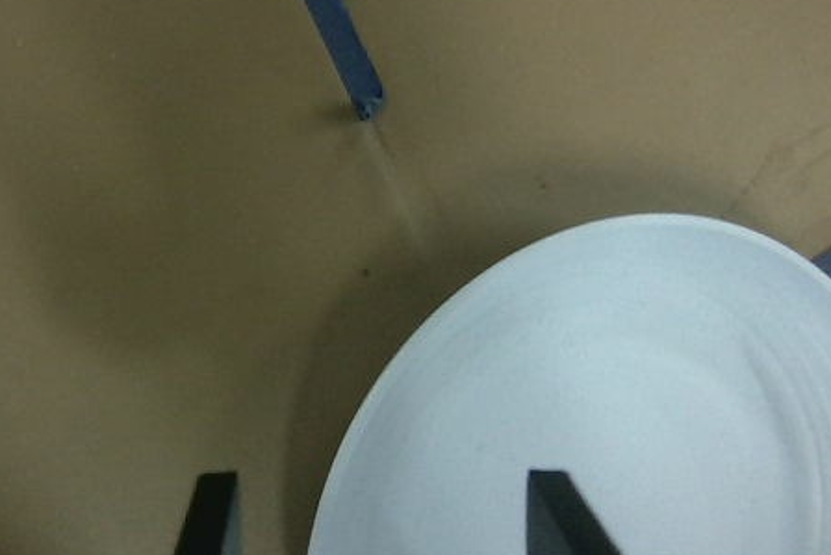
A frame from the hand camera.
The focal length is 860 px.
**How far away along the pointing direction is the plate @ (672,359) from the gripper fingertips? Use cm. Number only.**
11

**How far to the left or right of where the gripper is pointing is the plate? Use cm. Number only. Use signs: + is right.**
10

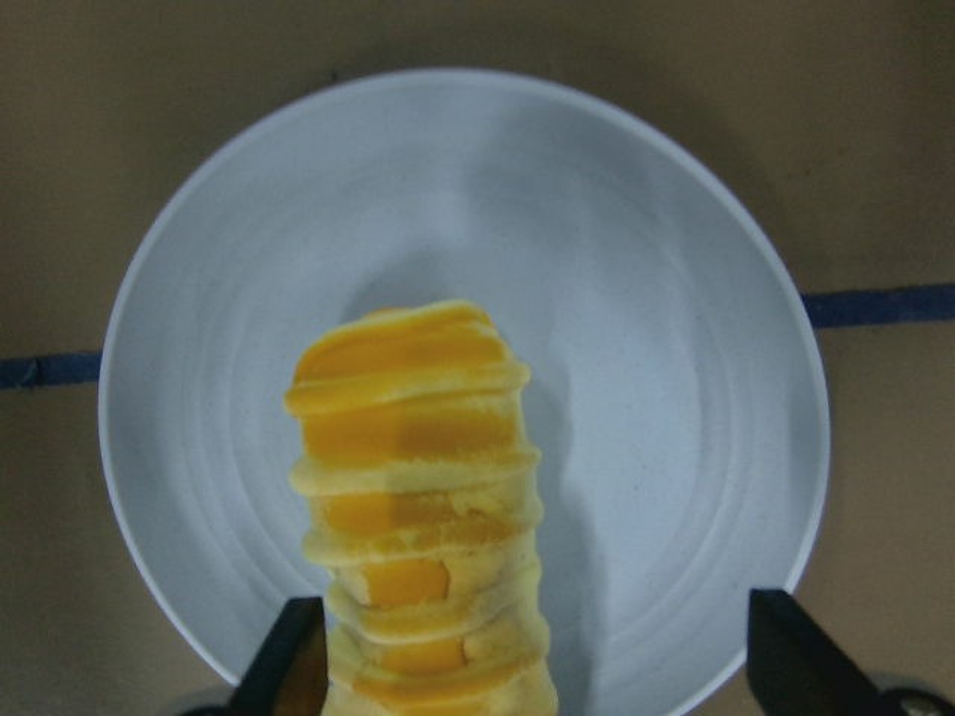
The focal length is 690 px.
**How far away along the pointing direction is the plate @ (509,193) from the gripper fingertips? Use cm. Number only.**
4

